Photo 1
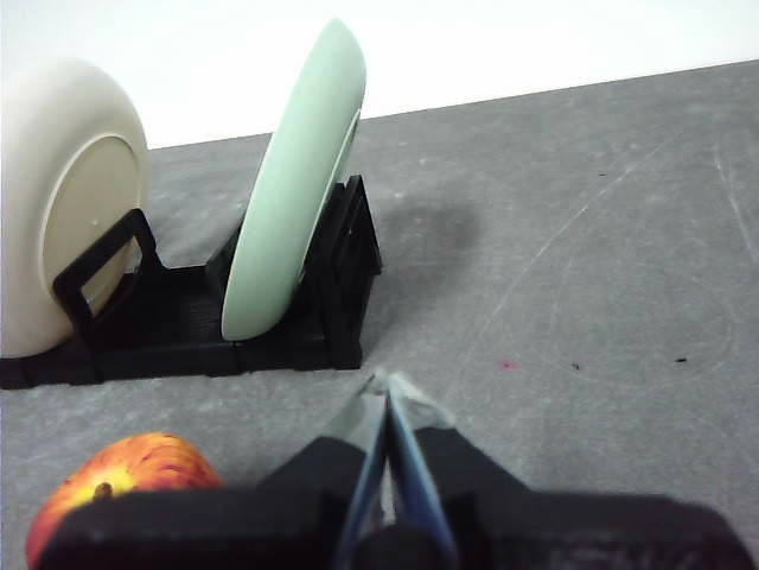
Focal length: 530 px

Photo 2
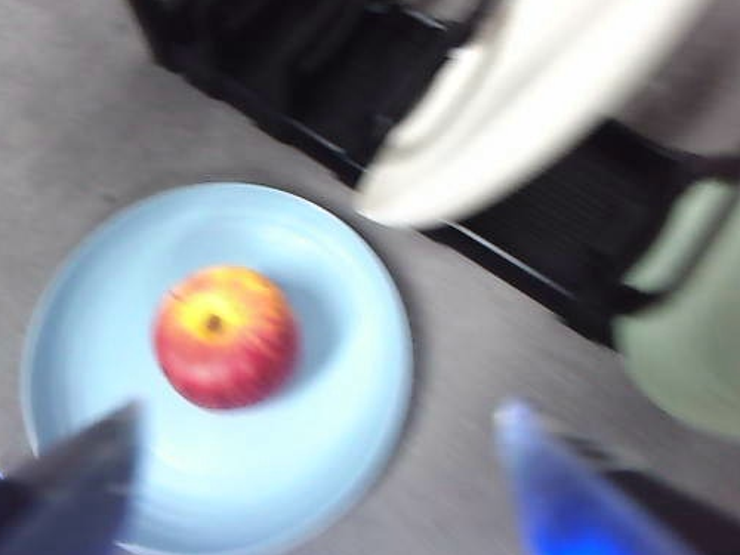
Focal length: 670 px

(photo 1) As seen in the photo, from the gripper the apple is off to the left.
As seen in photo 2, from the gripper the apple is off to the left.
